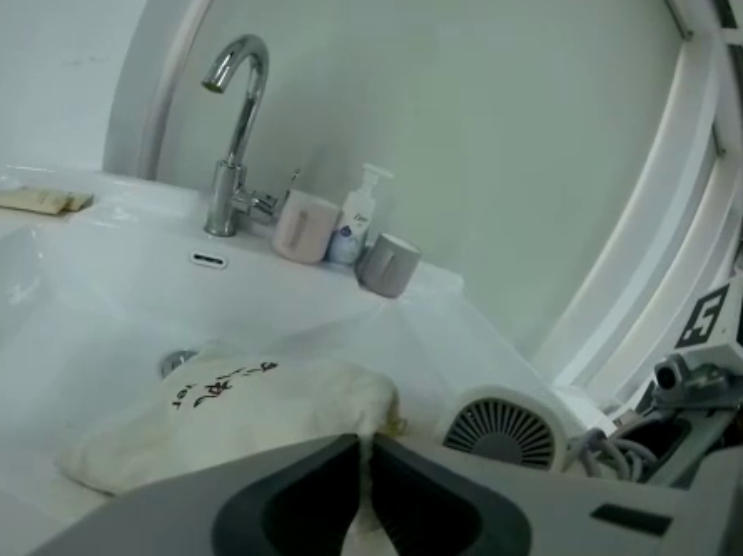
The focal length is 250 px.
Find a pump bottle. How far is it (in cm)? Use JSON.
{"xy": [354, 212], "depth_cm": 38.1}
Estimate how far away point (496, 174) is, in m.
0.58
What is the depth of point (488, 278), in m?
0.77
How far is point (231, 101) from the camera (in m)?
0.39
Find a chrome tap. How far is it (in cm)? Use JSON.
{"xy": [226, 197], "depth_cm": 32.2}
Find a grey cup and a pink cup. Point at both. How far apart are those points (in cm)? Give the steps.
Grey cup: at (388, 266), depth ~ 40.3 cm
Pink cup: at (306, 226), depth ~ 34.1 cm
Difference across the image ~ 13.1 cm
Depth difference = 40.3 - 34.1 = 6.2 cm
Distance = sqrt(difference across the image**2 + depth difference**2) = sqrt(13.1**2 + 6.2**2) = 14.5 cm
